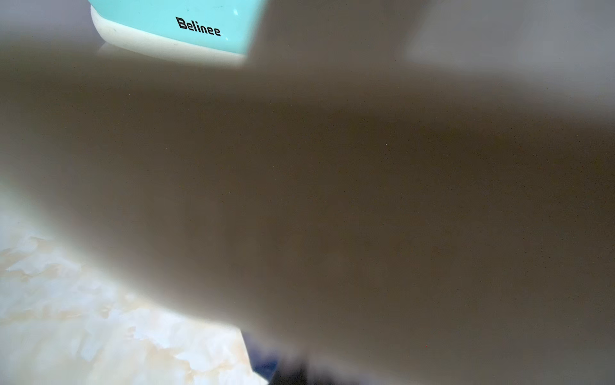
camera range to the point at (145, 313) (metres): 0.192
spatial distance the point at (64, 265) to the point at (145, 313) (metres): 0.085
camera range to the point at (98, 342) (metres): 0.183
